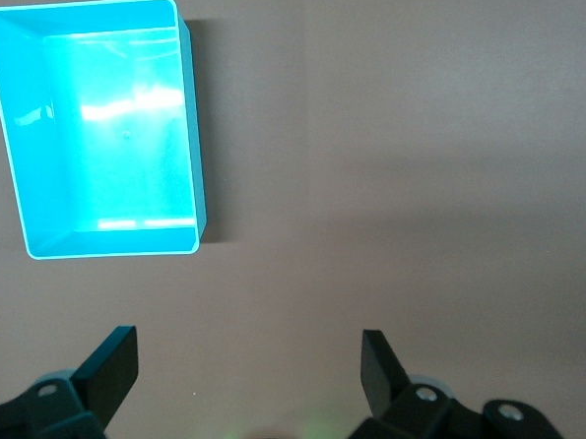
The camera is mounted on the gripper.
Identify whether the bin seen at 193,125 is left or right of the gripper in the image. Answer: left
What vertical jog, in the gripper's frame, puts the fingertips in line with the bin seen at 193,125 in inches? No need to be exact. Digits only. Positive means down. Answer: -6
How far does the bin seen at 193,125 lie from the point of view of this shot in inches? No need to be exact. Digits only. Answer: 21
